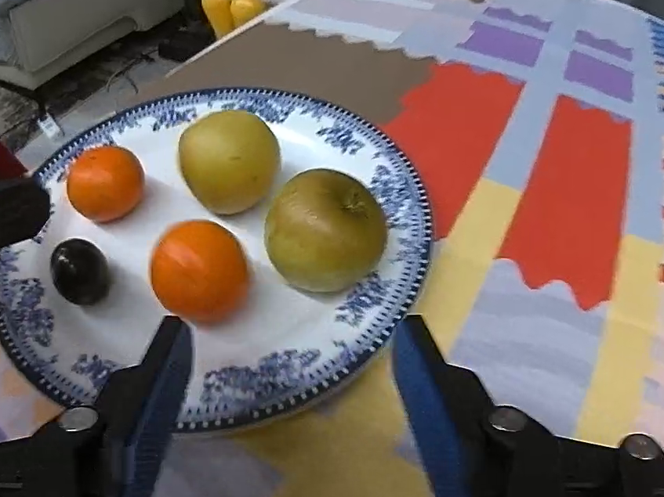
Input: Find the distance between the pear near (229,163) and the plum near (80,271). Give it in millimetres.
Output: roughly 80 millimetres
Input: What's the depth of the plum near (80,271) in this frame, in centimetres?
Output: About 18.9 centimetres from the camera.
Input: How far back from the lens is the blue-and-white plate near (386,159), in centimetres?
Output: Somewhere near 24.4 centimetres.
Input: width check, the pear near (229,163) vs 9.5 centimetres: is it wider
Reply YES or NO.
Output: NO
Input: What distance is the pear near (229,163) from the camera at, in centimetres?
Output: It's roughly 20.8 centimetres from the lens.
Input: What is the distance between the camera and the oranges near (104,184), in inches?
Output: The oranges near (104,184) sits about 8.6 inches away.
